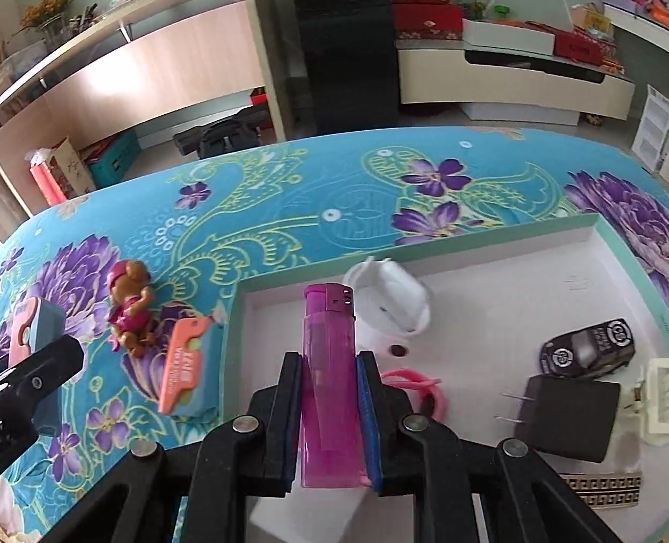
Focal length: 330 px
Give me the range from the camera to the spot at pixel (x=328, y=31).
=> 90.1 cm
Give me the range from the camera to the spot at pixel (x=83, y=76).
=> 96.9 cm
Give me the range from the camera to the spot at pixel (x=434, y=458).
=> 6.1 cm
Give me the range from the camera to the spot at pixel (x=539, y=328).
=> 18.3 cm
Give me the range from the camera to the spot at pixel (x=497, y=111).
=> 119.8 cm
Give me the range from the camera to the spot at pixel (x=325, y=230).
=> 26.5 cm
